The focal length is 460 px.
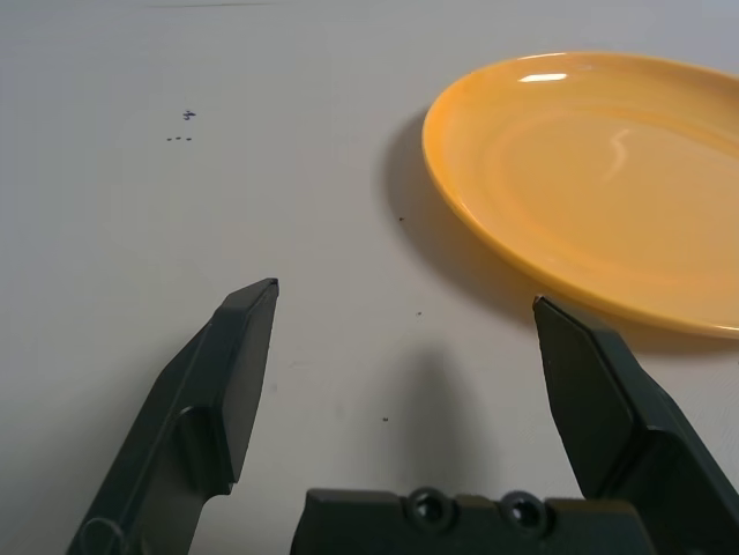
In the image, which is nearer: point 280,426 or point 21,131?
point 280,426

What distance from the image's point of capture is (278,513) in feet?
0.401

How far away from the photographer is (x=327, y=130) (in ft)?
0.814

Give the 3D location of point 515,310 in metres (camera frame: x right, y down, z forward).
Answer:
(0.052, 0.011, 0.163)

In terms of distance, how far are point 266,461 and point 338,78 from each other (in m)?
0.234

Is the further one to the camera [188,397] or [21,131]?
[21,131]

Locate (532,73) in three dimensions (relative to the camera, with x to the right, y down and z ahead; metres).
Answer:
(0.087, -0.109, 0.240)

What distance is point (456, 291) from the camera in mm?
170

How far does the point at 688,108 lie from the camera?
0.229 meters

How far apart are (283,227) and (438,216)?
67 mm

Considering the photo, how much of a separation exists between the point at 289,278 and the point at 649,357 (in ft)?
0.426

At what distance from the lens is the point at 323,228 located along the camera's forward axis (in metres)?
0.196

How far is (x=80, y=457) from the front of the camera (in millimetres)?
136

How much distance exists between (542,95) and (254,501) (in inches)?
9.15

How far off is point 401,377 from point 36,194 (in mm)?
208

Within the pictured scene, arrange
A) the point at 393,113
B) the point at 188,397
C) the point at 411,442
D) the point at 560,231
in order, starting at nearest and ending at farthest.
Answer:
the point at 188,397 → the point at 411,442 → the point at 560,231 → the point at 393,113

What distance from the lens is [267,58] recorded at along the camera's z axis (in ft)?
1.013

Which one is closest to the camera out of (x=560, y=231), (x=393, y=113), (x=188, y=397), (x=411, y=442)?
(x=188, y=397)

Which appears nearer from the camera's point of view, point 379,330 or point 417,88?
point 379,330

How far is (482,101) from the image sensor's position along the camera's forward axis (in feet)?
0.761

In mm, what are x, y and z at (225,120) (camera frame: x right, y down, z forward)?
(-81, -91, 260)

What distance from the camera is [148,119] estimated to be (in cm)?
26.7

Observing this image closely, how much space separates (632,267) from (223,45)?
0.305 metres
